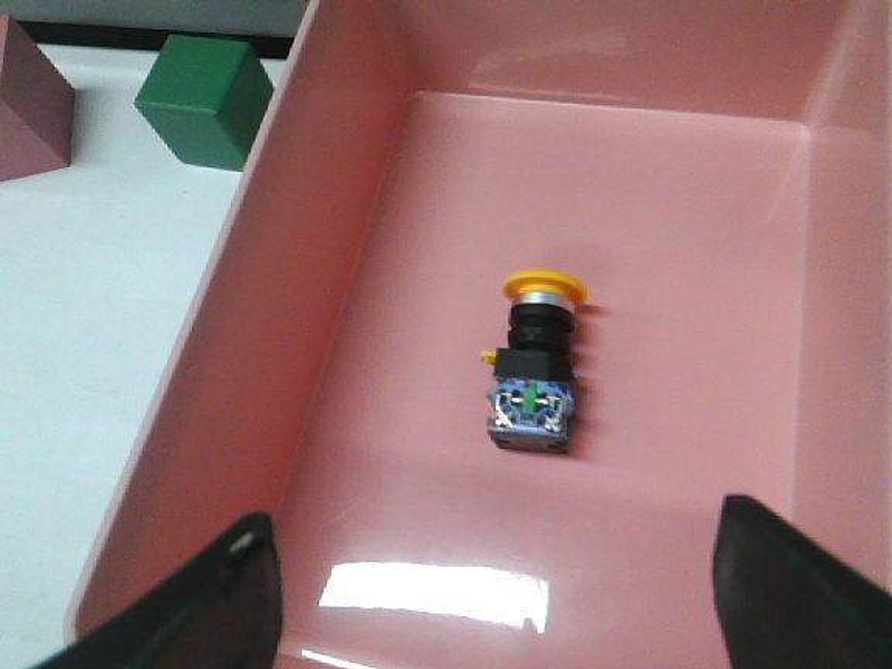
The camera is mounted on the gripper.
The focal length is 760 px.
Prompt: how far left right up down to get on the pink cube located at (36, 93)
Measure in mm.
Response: 256mm to the left; 56mm up

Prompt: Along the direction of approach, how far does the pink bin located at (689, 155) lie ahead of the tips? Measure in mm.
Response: about 308mm

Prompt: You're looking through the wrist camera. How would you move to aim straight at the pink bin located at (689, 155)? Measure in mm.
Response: 97mm to the right; 28mm up

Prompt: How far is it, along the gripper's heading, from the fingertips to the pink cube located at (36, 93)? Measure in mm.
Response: about 347mm

